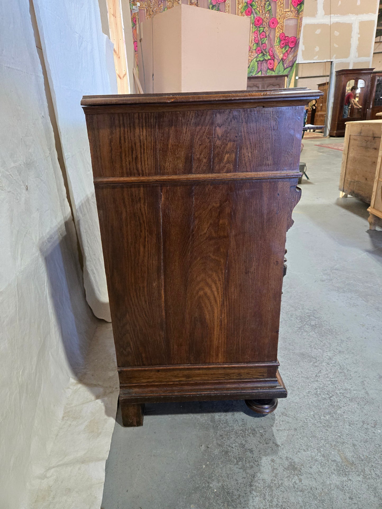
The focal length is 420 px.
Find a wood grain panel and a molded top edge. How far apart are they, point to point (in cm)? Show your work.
Wood grain panel: at (208, 272), depth: about 130.4 cm
Molded top edge: at (201, 97), depth: about 111.6 cm
Difference across the image: about 47.1 cm
Depth difference = 130.4 - 111.6 = 18.8 cm
Distance = sqrt(difference across the image^2 + depth difference^2) = sqrt(47.1^2 + 18.8^2) = 50.7 cm
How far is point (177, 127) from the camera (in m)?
1.158
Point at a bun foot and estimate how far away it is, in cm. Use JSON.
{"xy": [262, 405], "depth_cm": 146.3}
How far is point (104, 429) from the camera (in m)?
1.442
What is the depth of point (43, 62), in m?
1.565
